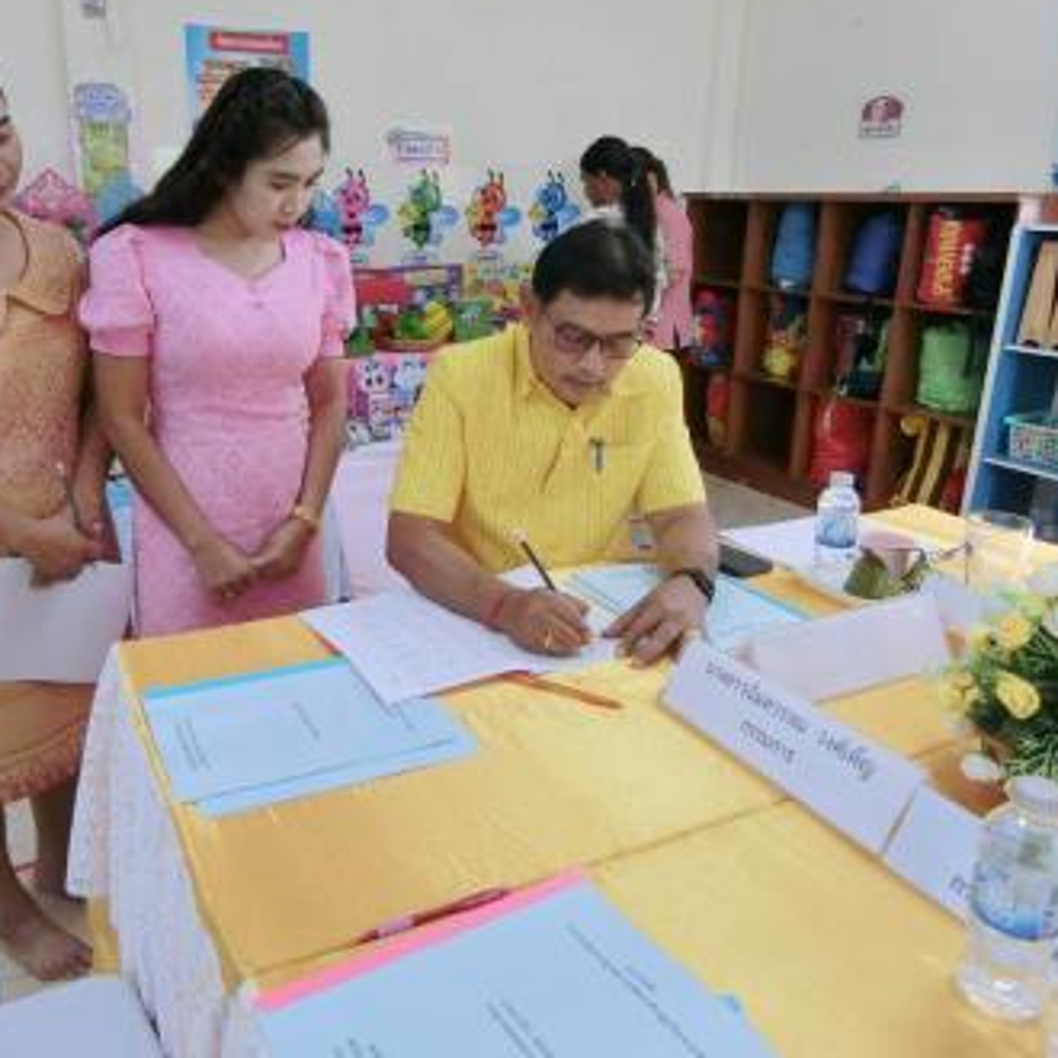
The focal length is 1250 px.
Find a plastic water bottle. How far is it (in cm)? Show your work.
Position in the image: (1017, 902)
Edge pixels: (1001, 1017), (1040, 777)
Span in the image = √((1040 − 1001)² + (1017 − 777)²) = 243 px
True span ≈ 15.2 cm
Distance from the camera = focal length × true span ÷ span in the image = 1250 × 15.2 ÷ 243 = 78.2 cm
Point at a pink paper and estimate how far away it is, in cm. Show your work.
Position in the image: (415, 940)
Edge pixels: (258, 1008), (581, 873)
Span in the image = √((581 − 258)² + (1008 − 873)²) = 350 px
True span ≈ 22.7 cm
Distance from the camera = focal length × true span ÷ span in the image = 1250 × 22.7 ÷ 350 = 81.1 cm
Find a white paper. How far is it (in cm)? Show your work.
Position in the image: (428, 646)
Edge pixels: (302, 620), (613, 658)
Span in the image = √((613 − 302)² + (658 − 620)²) = 313 px
True span ≈ 30.0 cm
Distance from the camera = focal length × true span ÷ span in the image = 1250 × 30.0 ÷ 313 = 119.8 cm
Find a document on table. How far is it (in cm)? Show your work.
Position in the image: (290, 735)
Edge pixels: (155, 738), (463, 729)
Span in the image = √((463 − 155)² + (738 − 729)²) = 308 px
True span ≈ 25.6 cm
Distance from the camera = focal length × true span ÷ span in the image = 1250 × 25.6 ÷ 308 = 103.9 cm
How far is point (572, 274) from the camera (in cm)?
131.0
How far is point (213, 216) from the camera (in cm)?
143.8
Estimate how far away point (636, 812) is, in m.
0.95
